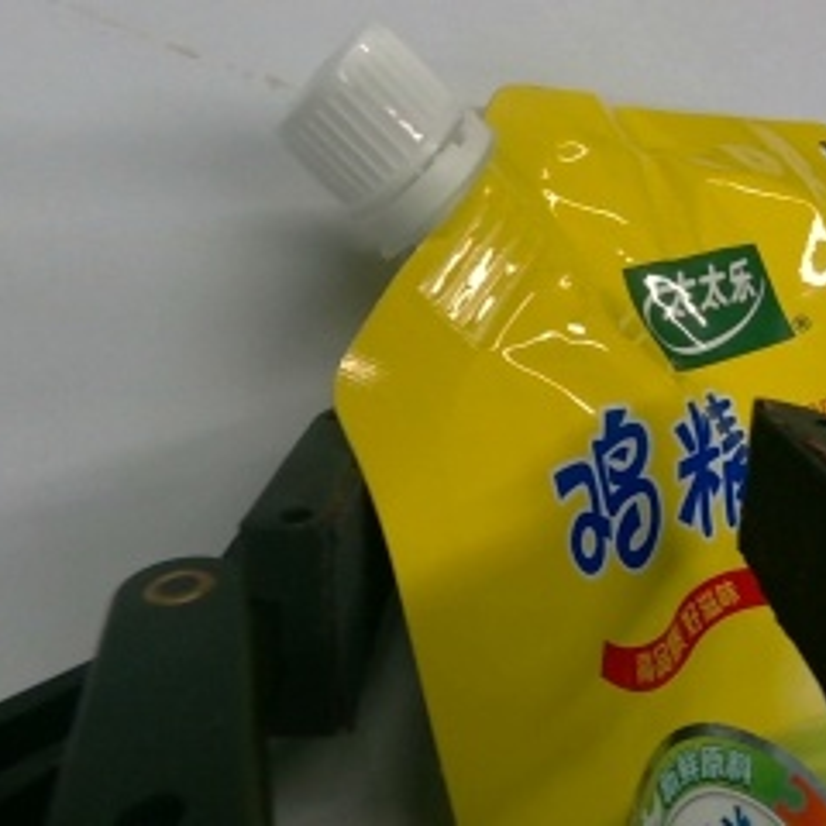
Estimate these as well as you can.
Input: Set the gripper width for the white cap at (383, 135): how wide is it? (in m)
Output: roughly 0.024 m
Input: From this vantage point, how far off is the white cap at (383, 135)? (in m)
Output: roughly 0.097 m
